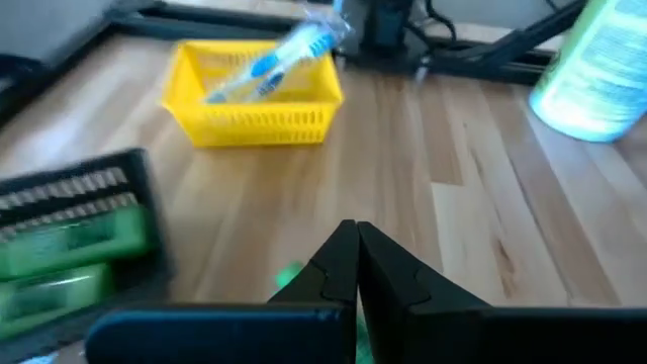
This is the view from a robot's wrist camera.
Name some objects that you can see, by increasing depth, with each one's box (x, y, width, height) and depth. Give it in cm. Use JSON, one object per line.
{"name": "green object", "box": [0, 264, 111, 75], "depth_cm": 18.9}
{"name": "black plastic basket", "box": [0, 149, 173, 214], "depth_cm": 21.8}
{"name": "green object", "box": [0, 206, 148, 74], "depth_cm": 22.4}
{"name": "yellow plastic basket", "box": [163, 40, 181, 107], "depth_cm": 29.2}
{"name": "green and white canister", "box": [530, 0, 117, 142], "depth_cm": 34.0}
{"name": "blue toothbrush package", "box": [204, 14, 148, 90], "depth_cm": 34.4}

